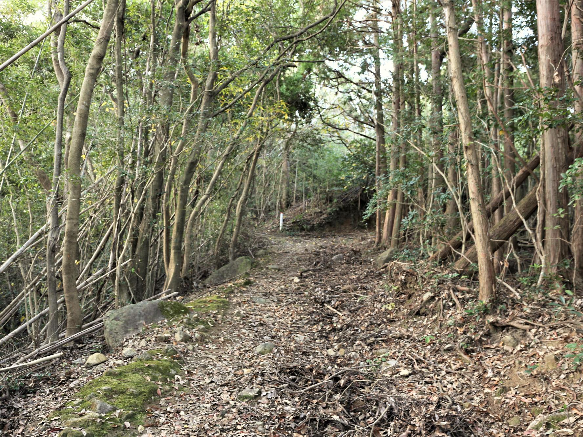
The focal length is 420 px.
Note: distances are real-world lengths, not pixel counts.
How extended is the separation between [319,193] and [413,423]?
48.0 feet

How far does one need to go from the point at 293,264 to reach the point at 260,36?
5.67m

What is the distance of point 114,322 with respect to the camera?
5.81m

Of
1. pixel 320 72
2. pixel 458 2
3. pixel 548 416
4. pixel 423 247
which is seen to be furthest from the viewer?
pixel 320 72

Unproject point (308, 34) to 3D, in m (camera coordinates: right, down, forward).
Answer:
(0.38, -4.24, 9.80)

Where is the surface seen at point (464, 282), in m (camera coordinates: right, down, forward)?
(2.56, 0.95, 6.36)

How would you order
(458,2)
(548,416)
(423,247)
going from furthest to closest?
(423,247), (458,2), (548,416)

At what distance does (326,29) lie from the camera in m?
10.1

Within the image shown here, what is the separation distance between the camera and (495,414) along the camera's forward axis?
4040 millimetres

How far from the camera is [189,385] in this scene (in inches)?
178

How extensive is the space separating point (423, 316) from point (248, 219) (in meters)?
7.90

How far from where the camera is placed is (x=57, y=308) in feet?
19.5

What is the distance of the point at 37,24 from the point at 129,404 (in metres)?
8.65

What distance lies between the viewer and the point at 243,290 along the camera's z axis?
8.56 metres

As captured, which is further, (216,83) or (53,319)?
(216,83)

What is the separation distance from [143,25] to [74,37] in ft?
4.29

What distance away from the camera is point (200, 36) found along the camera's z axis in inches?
376

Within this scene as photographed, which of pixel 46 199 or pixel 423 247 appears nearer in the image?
pixel 46 199

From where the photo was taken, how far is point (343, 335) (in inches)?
251

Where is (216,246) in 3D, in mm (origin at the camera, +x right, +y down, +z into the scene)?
(-1980, 740, 11070)

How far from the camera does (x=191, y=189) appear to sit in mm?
10122

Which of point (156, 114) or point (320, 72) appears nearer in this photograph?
point (156, 114)

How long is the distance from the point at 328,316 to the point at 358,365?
1.98 metres
